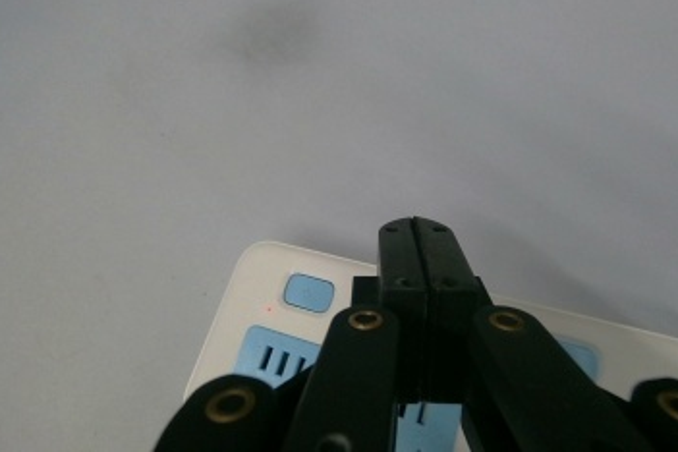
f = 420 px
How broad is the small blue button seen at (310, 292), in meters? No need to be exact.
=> about 0.01 meters
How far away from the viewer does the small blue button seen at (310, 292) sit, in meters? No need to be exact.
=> about 0.14 meters
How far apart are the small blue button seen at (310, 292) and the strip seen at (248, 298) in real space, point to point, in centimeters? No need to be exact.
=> about 2 centimeters
